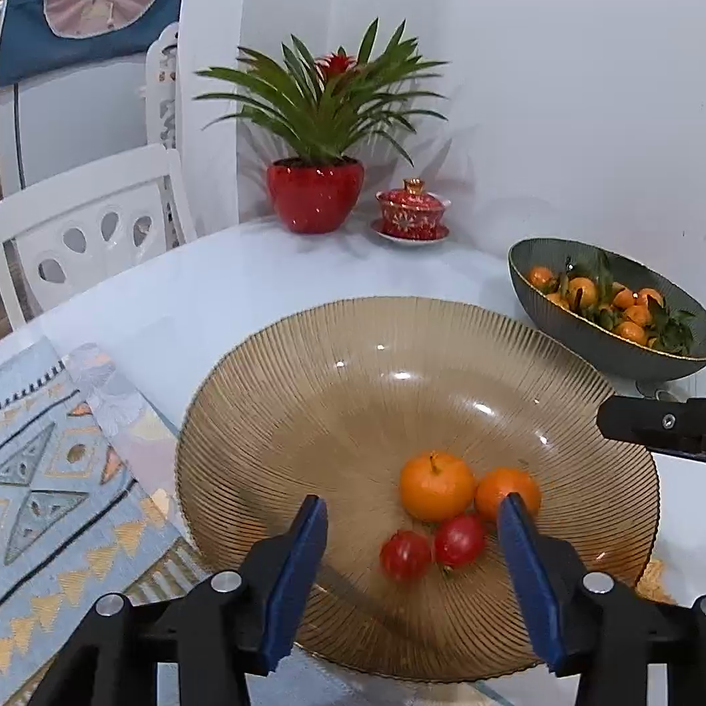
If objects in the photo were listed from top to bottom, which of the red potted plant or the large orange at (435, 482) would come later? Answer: the large orange
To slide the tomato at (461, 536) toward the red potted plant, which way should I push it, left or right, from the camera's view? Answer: left
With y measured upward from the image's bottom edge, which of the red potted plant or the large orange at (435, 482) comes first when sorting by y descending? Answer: the red potted plant
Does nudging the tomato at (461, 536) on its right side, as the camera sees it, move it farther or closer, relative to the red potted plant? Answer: closer
